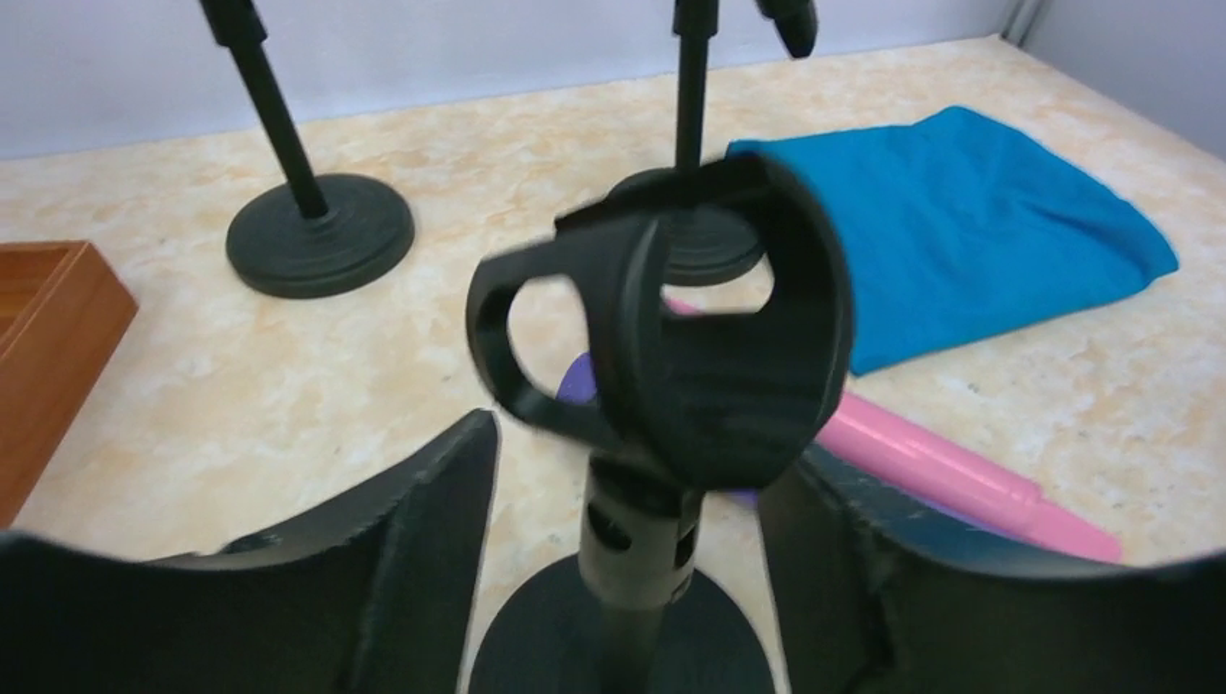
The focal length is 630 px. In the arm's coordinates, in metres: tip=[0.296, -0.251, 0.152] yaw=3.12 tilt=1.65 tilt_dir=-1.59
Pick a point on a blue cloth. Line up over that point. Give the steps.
Blue cloth: at (993, 245)
Spot straight below the gripper: (608, 641)
Error right in the image ≈ 0.240 m
Error up in the image ≈ 0.232 m
Image right, in the arm's axes = (cos(yaw), sin(yaw)) = (cos(3.12), sin(3.12)) = (-1.000, 0.022)
Image up, in the arm's axes = (-sin(yaw), cos(yaw)) = (-0.022, -1.000)
Move = error right × image right + error up × image up = 0.240 × (-1.000, 0.022) + 0.232 × (-0.022, -1.000) = (-0.245, -0.227) m
Goal = tip + move = (0.296, -0.251) + (-0.245, -0.227) = (0.051, -0.478) m
Length of the move = √((-0.245)² + (-0.227)²) = 0.334 m
Already lined up (within 0.02 m)? 0.334 ≥ 0.02, so no
